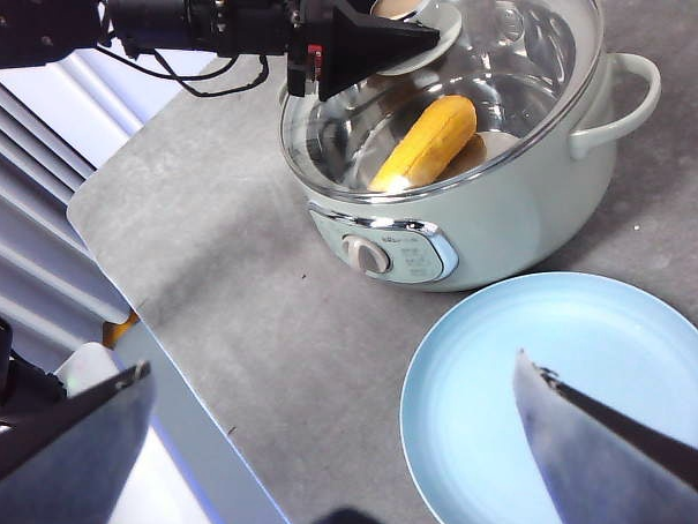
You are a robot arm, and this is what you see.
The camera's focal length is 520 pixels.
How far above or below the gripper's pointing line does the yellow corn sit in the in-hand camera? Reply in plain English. 2.1 centimeters up in the tool frame.
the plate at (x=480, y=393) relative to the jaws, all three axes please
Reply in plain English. Approximately 10.2 centimeters right, 14.3 centimeters down and 20.4 centimeters forward.
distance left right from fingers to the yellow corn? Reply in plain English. Looks like 7.2 centimeters right.
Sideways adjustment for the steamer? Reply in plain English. Probably 9.7 centimeters right.
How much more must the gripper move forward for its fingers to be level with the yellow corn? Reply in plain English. Roughly 31.7 centimeters ahead of the tips.
